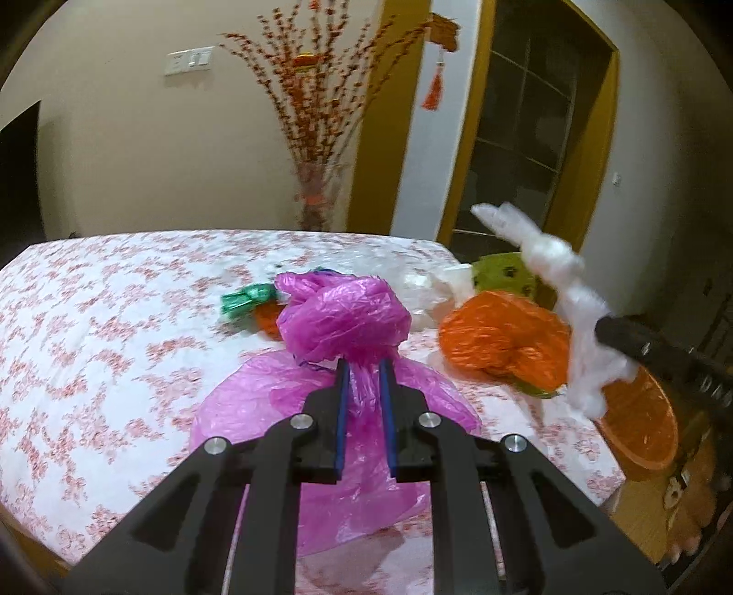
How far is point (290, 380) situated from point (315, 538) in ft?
0.265

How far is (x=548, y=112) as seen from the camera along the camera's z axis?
3.555 ft

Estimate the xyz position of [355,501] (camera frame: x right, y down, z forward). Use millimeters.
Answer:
(-4, 80, 91)

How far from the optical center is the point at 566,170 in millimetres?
1255

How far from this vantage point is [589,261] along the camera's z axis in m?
1.421

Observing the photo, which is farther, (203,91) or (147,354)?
(203,91)

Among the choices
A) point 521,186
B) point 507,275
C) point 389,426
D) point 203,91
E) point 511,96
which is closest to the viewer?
point 389,426

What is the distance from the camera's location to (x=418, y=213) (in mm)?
993

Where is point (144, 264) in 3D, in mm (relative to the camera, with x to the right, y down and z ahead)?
(-361, -57, 355)

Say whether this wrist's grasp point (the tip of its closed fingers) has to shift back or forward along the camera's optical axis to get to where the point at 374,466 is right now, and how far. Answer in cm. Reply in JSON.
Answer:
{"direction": "back", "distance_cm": 3.0}

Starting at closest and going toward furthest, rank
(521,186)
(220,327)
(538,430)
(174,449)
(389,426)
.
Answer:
(389,426)
(174,449)
(538,430)
(220,327)
(521,186)

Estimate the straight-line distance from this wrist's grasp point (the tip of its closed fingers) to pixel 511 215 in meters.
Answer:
0.160

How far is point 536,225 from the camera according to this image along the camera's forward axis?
1512mm

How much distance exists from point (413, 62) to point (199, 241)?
82.4cm

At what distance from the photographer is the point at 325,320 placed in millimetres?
117

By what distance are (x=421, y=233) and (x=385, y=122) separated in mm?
441

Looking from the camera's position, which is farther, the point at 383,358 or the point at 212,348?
the point at 212,348

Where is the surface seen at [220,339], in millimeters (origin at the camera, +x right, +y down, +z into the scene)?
(-149, 42, 263)

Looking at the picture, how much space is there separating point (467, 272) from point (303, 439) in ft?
1.037

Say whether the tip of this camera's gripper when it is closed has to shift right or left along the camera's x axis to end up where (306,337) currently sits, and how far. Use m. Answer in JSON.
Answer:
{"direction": "left", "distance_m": 0.025}

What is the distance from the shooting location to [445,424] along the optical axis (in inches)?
2.94

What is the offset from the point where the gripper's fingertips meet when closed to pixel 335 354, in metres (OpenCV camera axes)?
(-0.013, -0.010, -0.007)

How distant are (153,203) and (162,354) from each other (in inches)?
32.45

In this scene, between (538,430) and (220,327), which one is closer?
(538,430)

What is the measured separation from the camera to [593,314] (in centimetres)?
12.5

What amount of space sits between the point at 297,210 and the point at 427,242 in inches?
11.80

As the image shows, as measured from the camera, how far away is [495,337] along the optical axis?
266mm
